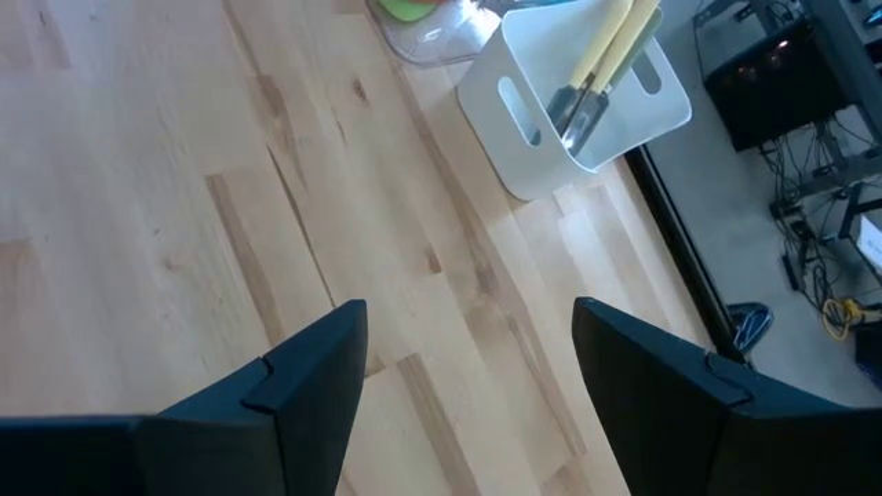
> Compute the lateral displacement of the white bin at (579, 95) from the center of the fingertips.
Roughly 11.4 centimetres to the right for the white bin at (579, 95).
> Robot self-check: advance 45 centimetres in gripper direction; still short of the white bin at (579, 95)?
No
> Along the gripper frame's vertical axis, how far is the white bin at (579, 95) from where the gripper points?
Roughly 4.0 centimetres up.
